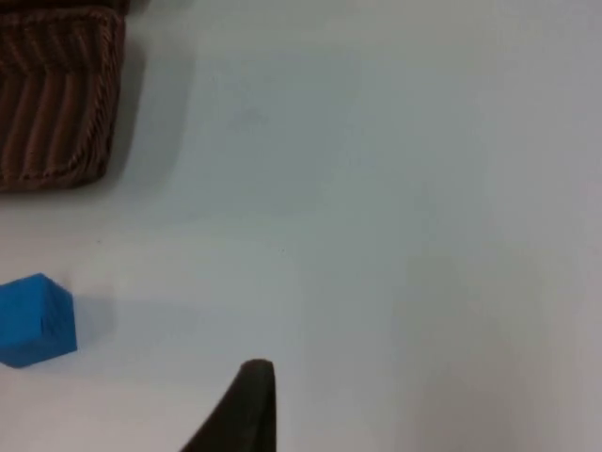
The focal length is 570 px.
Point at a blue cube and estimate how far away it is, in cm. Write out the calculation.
Position in the image: (37, 321)
Edge pixels: (38, 274), (38, 362)
Span in the image = 362 - 274 = 88 px
True span: about 6.8 cm
Depth = focal length * true span / span in the image = 570 * 6.8 / 88 = 44.0 cm
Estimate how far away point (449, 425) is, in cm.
39.0
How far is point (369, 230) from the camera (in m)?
0.464
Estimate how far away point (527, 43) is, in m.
0.533
